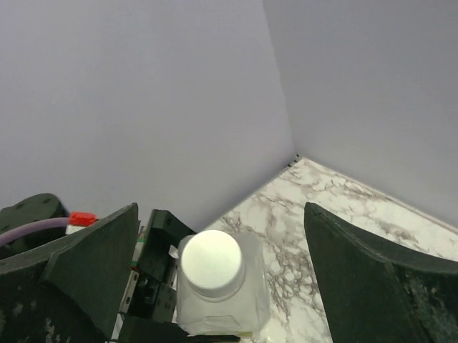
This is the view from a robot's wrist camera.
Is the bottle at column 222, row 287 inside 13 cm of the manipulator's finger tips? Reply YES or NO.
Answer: YES
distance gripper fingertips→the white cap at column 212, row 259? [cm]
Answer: about 4.5 cm
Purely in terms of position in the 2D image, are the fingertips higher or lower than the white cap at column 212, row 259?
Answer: higher
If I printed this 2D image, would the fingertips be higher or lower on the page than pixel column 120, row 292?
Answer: higher
